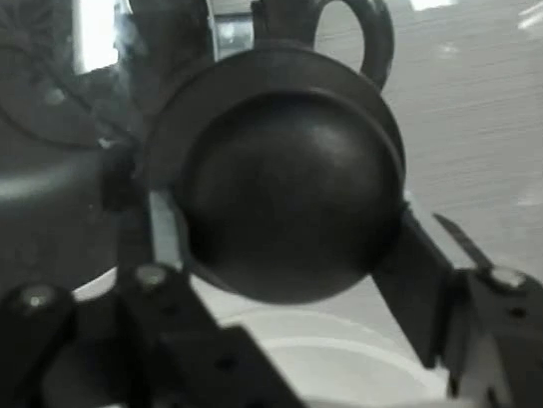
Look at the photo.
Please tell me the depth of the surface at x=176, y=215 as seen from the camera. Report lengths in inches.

6.0

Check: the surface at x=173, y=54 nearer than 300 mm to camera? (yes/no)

yes

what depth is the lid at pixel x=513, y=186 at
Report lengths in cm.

48.3

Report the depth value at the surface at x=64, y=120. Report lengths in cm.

20.8

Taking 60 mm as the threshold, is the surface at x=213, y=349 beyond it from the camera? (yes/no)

yes

